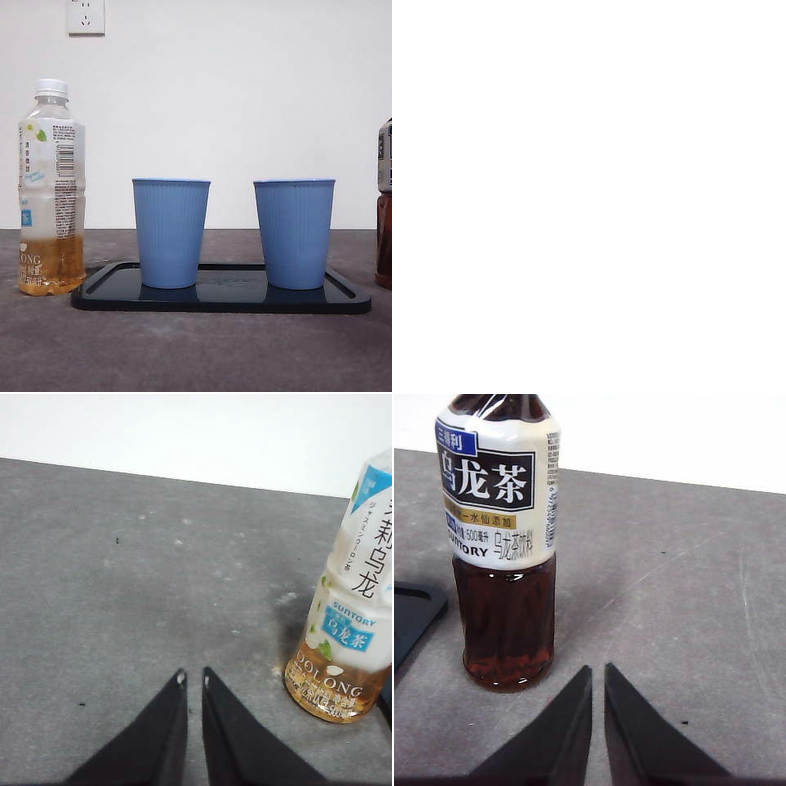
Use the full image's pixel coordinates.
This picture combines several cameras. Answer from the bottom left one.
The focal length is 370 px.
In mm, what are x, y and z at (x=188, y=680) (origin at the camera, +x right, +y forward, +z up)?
(-6, 281, -68)

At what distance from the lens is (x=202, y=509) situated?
58.7cm

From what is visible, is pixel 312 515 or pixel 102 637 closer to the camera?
pixel 102 637

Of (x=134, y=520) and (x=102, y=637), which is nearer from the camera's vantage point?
(x=102, y=637)

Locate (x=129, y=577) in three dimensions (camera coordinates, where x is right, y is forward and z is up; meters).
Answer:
(-0.070, 0.389, 0.013)

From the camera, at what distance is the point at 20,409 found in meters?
0.610

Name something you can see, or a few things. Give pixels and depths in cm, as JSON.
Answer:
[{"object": "pale tea bottle", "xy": [373, 590], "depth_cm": 19.7}]

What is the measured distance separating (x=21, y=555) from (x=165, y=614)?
0.172 metres

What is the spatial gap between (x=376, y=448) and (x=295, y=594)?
0.460m

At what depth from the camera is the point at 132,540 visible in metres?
0.459

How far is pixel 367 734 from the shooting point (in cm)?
26.4

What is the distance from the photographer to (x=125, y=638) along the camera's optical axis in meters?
0.309

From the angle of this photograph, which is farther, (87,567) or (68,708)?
(87,567)

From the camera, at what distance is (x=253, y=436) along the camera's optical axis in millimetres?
669

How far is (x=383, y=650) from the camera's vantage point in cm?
21.9

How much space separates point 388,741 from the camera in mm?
261

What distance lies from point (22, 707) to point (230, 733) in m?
0.204
